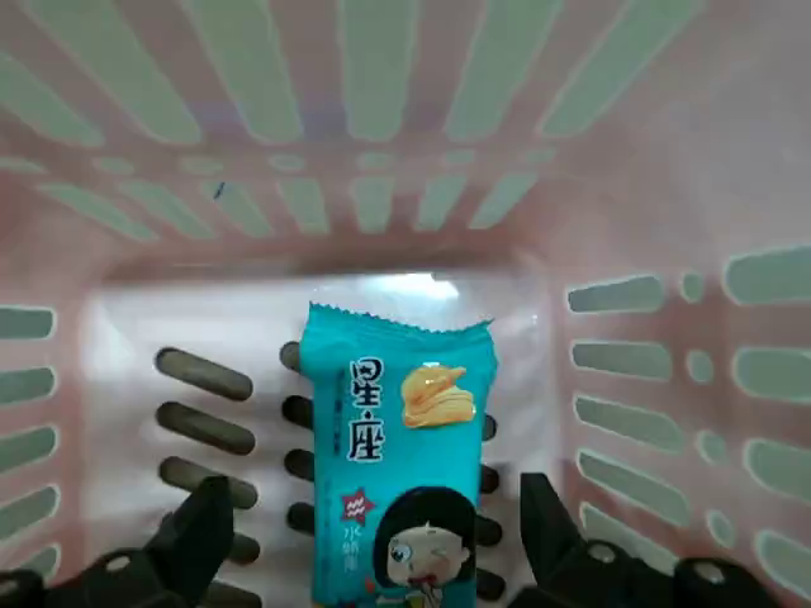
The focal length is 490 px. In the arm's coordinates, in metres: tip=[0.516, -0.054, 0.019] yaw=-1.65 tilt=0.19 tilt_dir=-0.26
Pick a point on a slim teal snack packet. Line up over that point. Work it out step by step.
Slim teal snack packet: pixel (394, 470)
Going straight down, the gripper lands at: (380, 478)
Gap right in the picture ≈ 0.004 m
Gap up in the picture ≈ 0.009 m
Picture right, in the arm's axes = (cos(yaw), sin(yaw)) = (cos(-1.65), sin(-1.65)) = (-0.079, -0.997)
Picture up, in the arm's axes = (-sin(yaw), cos(yaw)) = (0.997, -0.079)
Move = gap right × picture right + gap up × picture up = 0.004 × (-0.079, -0.997) + 0.009 × (0.997, -0.079) = (0.009, -0.005) m
Goal = tip + move = (0.516, -0.054) + (0.009, -0.005) = (0.525, -0.059) m
Distance to move = √(0.009² + (-0.005)²) = 0.010 m
Lined up already (within 0.02 m)? 0.010 < 0.02, so yes
